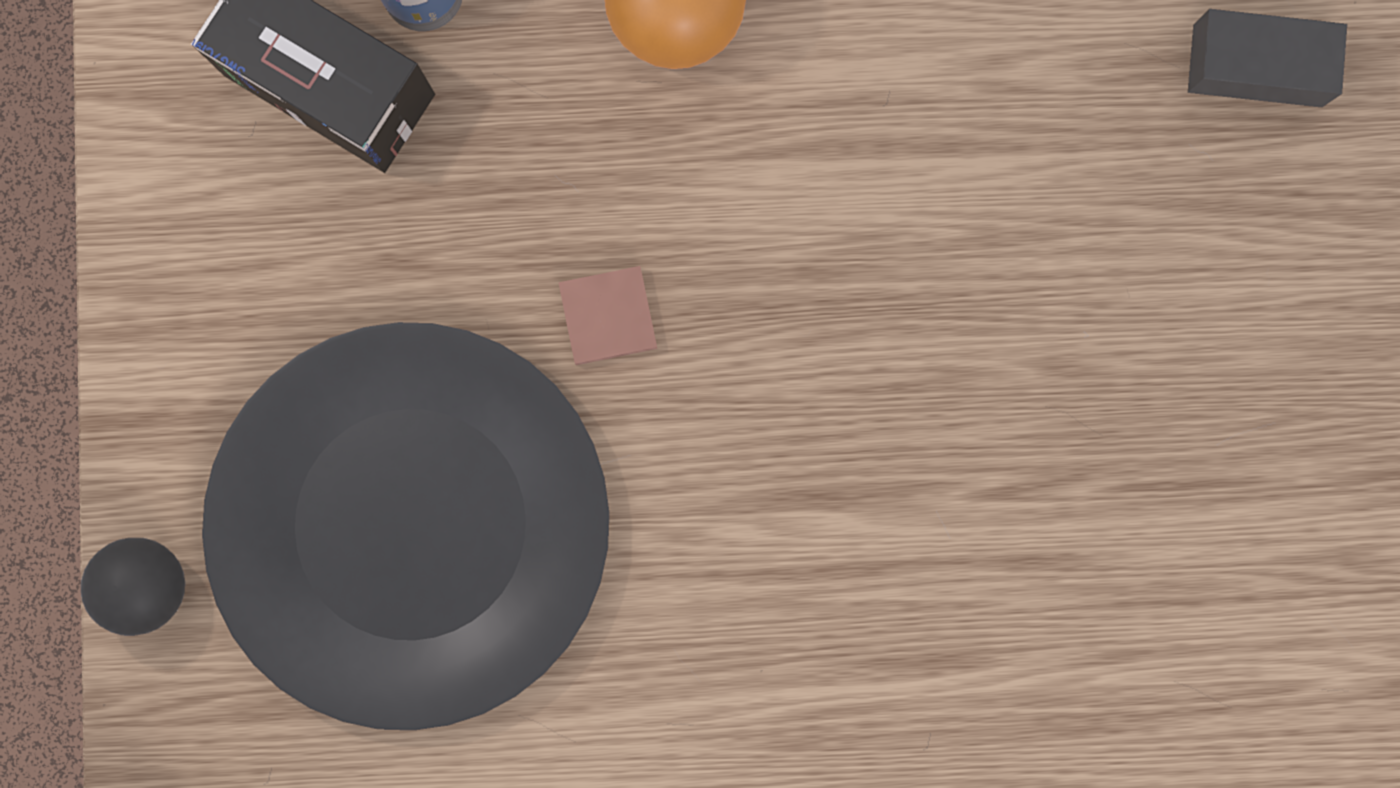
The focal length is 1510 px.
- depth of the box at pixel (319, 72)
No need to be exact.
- Depth: 86 centimetres.
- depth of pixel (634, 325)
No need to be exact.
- Depth: 91 centimetres.
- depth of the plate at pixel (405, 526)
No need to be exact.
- Depth: 90 centimetres.
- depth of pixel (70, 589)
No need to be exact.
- Depth: 182 centimetres.
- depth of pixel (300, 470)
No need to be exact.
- Depth: 90 centimetres.
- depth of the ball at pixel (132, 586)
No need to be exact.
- Depth: 84 centimetres.
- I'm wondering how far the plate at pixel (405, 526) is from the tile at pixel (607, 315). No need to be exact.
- The distance is about 17 centimetres.
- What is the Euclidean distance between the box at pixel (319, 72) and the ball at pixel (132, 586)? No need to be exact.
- The distance is about 31 centimetres.
